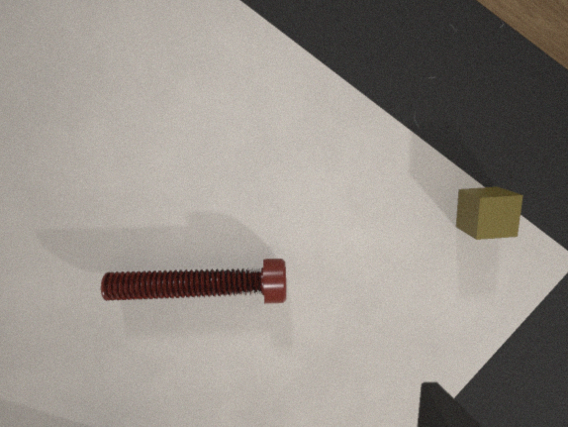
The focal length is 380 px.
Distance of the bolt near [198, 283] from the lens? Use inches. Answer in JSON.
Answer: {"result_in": 8.0}
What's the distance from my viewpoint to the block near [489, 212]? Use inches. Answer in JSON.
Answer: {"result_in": 7.6}
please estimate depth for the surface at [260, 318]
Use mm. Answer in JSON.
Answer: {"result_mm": 230}
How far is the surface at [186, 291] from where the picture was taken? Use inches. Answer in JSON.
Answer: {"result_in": 7.9}
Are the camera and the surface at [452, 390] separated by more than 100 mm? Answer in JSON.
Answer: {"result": true}
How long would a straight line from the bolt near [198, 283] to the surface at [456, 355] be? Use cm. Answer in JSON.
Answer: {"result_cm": 17.4}
